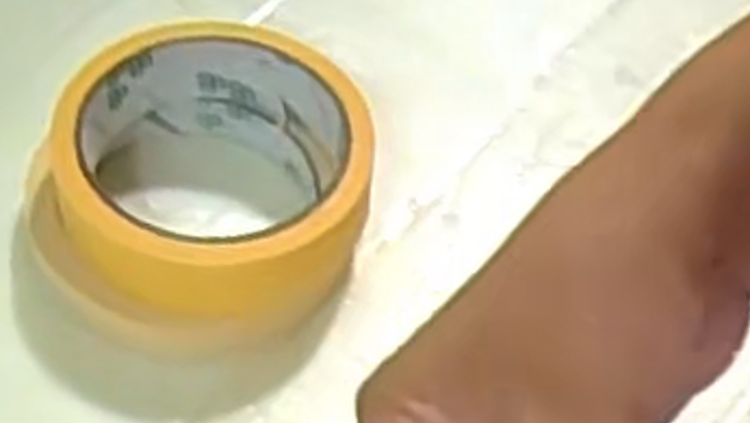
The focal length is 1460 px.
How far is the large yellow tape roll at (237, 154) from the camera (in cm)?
43.8
